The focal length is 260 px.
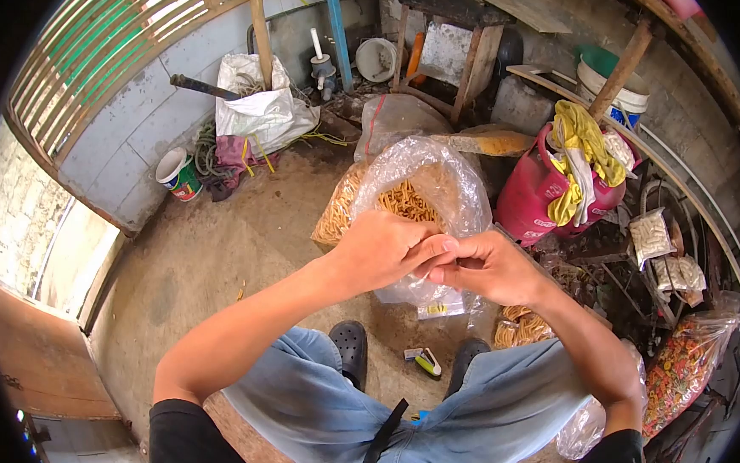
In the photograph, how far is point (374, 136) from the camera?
2.862 ft

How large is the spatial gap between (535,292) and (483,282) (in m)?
0.063

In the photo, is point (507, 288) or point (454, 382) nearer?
point (507, 288)

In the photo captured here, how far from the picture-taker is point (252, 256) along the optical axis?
851mm

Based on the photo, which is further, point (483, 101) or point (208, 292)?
point (483, 101)

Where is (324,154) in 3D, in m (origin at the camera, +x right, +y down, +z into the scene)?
(-0.185, -0.310, 1.013)

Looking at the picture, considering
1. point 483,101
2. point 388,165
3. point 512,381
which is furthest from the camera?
point 483,101

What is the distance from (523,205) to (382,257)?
0.594 metres

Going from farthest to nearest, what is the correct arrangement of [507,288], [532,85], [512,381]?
[532,85] → [512,381] → [507,288]

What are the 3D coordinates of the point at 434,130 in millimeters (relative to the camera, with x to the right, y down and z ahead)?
(227, -362, 860)

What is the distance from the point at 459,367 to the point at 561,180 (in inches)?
21.97

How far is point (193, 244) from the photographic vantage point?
2.933ft

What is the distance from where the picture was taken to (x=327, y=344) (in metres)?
0.535

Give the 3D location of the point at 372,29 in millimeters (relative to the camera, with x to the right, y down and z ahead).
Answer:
(5, -1279, 1275)

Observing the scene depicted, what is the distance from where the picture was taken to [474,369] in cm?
54.9

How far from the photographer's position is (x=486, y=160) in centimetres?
83.3

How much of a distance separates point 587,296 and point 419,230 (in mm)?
984

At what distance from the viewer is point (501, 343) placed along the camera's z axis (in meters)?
0.668

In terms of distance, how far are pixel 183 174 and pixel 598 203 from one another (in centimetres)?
151.2

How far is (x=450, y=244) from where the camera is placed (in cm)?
24.1

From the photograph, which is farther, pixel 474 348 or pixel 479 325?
pixel 479 325

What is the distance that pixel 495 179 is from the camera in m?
0.854

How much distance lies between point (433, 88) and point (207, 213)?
4.476 ft
